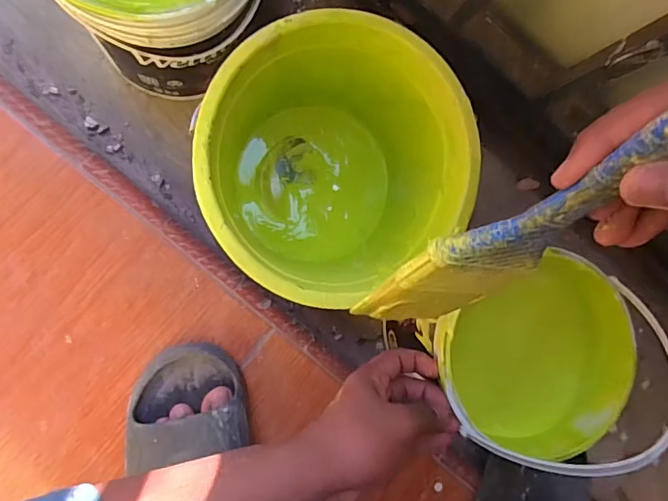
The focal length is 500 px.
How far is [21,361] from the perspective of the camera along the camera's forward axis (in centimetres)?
47.8

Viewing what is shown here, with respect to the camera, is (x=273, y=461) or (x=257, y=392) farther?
(x=257, y=392)

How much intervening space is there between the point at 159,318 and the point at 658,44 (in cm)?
48.3

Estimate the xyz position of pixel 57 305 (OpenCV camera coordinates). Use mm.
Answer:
(-269, 54, 485)

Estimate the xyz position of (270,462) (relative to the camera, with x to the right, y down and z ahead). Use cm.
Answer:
(-4.0, 13.4, 32.0)

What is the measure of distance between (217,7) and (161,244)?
24.3 centimetres

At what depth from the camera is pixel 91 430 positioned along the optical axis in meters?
0.49

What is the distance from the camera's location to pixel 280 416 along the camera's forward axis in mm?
522

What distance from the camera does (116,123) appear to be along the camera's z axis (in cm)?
54.4

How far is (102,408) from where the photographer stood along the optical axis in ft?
1.62

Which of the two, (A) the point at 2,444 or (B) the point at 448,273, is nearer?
(B) the point at 448,273

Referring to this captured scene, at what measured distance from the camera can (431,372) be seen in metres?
0.42

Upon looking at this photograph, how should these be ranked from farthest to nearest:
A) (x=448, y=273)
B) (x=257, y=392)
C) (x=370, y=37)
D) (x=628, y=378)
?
(x=257, y=392) > (x=628, y=378) > (x=370, y=37) > (x=448, y=273)

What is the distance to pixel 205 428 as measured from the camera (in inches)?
18.06

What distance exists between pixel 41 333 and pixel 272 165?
28.9 centimetres

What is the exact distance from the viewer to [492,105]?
0.56 metres

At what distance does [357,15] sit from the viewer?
1.259 ft

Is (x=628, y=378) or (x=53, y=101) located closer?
(x=628, y=378)

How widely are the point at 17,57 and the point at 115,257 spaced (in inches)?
9.77

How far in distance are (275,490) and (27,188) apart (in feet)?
1.22

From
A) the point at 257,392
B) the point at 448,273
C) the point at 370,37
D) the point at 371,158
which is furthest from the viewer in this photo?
the point at 371,158

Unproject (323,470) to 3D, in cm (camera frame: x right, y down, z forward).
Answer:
(-0.7, 14.4, 33.2)

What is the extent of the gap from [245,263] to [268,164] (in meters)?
0.22
